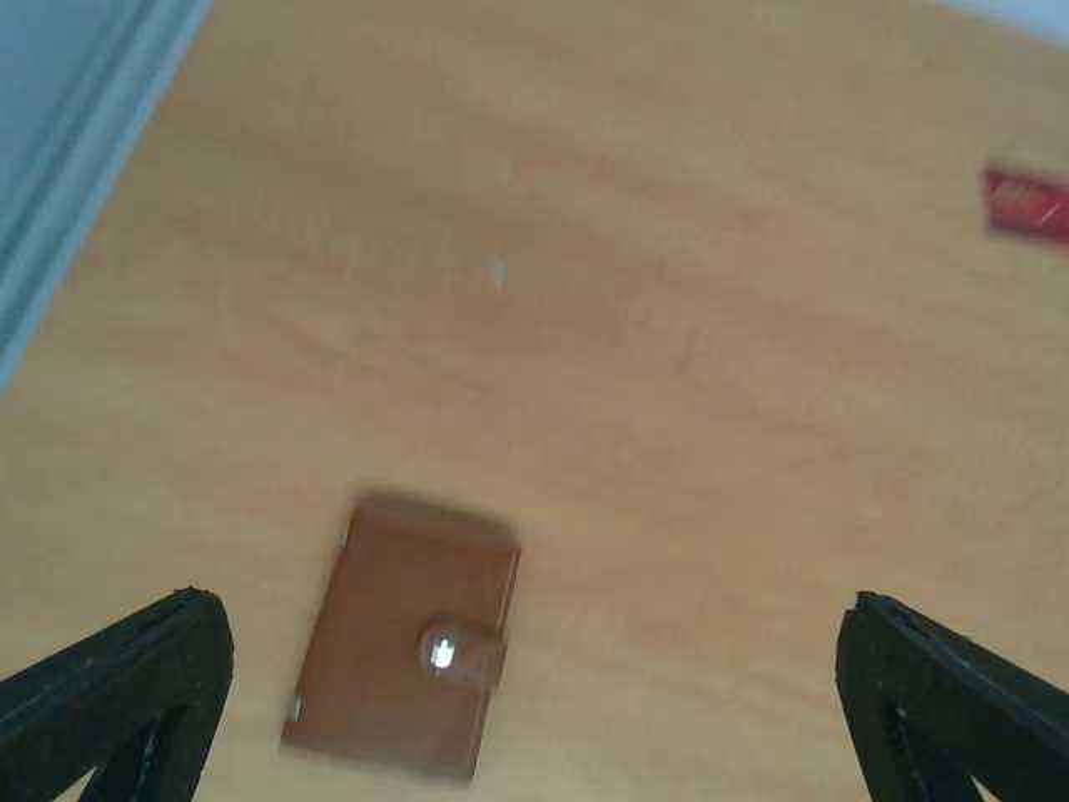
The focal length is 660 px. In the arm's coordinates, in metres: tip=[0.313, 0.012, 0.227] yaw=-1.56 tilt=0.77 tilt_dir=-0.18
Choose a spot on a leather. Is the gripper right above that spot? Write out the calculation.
Leather: pixel (398, 680)
Going straight down, the gripper lands at: (450, 608)
Gap right in the picture ≈ -0.021 m
Gap up in the picture ≈ -0.030 m
Picture right, in the arm's axes = (cos(yaw), sin(yaw)) = (cos(-1.56), sin(-1.56)) = (0.011, -1.000)
Picture up, in the arm's axes = (-sin(yaw), cos(yaw)) = (1.000, 0.011)
Move = gap right × picture right + gap up × picture up = -0.021 × (0.011, -1.000) + (-0.030) × (1.000, 0.011) = (-0.030, 0.021) m
Target = tip + move = (0.313, 0.012) + (-0.030, 0.021) = (0.283, 0.033) m
Distance to move = √((-0.030)² + 0.021²) = 0.037 m
Lined up (within 0.02 m)? 0.037 ≥ 0.02, so no
